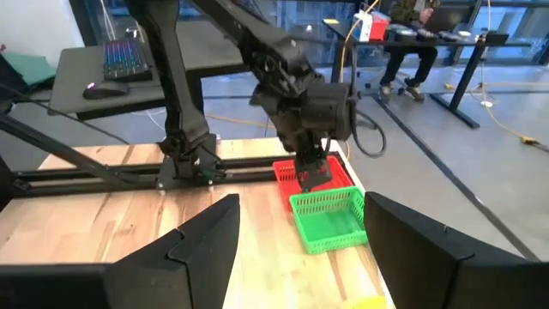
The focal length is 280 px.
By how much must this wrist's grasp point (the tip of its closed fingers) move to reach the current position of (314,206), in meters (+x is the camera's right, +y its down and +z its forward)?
(0.062, 0.088, 0.463)

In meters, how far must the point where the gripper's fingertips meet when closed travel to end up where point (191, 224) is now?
0.05

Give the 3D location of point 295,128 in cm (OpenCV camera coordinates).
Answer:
(2.5, -4.0, 42.7)

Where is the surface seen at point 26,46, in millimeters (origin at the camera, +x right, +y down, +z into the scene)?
(-2560, -1088, 2773)

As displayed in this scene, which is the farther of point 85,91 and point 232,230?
point 85,91

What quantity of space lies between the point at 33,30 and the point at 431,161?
392.5 centimetres

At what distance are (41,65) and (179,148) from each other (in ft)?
10.60

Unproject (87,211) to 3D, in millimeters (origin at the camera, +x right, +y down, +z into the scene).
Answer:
(-391, 116, 561)

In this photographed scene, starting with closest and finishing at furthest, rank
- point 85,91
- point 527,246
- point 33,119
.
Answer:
point 85,91, point 527,246, point 33,119

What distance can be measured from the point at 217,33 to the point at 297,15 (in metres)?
2.54

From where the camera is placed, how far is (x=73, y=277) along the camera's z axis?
34 mm

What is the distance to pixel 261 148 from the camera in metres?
0.77

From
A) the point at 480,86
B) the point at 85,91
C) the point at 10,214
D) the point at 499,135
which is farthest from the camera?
the point at 480,86

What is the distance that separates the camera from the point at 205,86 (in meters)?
3.16

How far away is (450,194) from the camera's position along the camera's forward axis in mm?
1911

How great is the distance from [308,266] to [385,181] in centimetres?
166.0

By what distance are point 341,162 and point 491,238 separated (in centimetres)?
150.3

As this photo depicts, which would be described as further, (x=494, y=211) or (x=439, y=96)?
(x=439, y=96)

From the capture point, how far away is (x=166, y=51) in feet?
1.56

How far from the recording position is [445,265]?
0.203 feet

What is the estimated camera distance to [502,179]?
6.774 ft

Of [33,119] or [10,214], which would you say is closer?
[10,214]

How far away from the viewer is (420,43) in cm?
210.9

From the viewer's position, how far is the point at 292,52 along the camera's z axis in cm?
37.6

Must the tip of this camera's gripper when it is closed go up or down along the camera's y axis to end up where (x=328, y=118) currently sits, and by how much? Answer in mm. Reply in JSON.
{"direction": "up", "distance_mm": 66}

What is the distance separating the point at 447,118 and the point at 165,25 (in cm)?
303.8

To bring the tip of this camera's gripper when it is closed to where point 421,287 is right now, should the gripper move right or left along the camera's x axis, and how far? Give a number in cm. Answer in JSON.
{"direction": "right", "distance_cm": 2.6}
